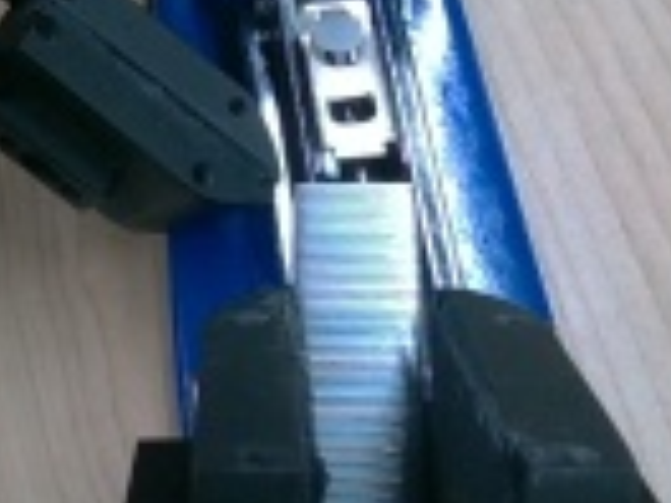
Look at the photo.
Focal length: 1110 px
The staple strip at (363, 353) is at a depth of 9.4 cm.
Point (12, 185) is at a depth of 17.9 cm.
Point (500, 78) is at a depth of 19.3 cm.
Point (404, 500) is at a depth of 9.2 cm.
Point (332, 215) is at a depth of 9.6 cm.
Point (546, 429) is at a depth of 7.6 cm.
